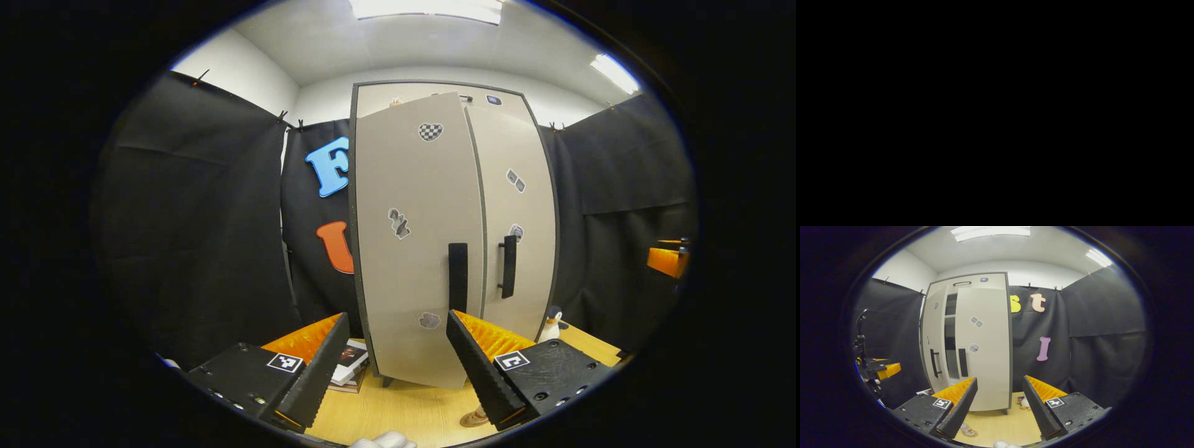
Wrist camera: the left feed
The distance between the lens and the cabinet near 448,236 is 30.6 centimeters.
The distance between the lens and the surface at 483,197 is 28.2 centimeters.
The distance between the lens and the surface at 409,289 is 34.7 centimeters.
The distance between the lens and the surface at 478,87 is 39.3 centimeters.
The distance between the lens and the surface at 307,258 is 94.2 centimeters.
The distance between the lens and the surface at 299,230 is 93.5 centimeters.
